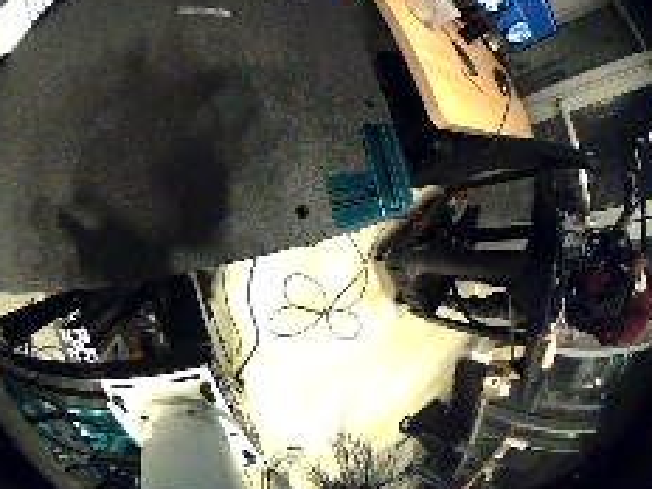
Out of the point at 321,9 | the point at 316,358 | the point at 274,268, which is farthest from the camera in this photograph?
the point at 316,358

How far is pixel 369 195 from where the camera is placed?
0.618 ft

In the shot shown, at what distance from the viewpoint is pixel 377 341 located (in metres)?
1.310

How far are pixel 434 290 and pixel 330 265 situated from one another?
2.026 feet

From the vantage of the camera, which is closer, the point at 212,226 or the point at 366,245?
the point at 212,226

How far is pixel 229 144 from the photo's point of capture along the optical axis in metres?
0.119

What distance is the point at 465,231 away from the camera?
4.373ft

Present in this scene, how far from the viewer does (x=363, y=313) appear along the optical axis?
48.29 inches

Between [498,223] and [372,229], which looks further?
[498,223]

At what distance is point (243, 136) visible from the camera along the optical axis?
12.3 cm

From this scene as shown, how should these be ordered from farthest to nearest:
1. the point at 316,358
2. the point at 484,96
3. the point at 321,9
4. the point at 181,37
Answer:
the point at 316,358
the point at 484,96
the point at 321,9
the point at 181,37

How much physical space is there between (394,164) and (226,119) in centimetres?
16.5

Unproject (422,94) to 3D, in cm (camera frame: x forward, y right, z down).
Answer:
(26.6, 16.3, -23.4)

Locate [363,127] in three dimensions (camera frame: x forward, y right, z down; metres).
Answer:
(0.182, 0.038, -0.111)

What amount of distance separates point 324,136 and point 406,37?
0.306m

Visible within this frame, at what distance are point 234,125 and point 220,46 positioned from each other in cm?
7.7

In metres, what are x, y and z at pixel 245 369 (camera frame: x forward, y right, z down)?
(0.941, -0.378, 0.631)

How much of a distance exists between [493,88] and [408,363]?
178.2 centimetres

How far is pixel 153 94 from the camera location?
3.50 inches

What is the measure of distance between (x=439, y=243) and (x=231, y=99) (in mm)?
1273

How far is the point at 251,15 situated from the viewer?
11.2cm

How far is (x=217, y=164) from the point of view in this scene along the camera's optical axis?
0.384ft

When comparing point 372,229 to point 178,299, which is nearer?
point 178,299
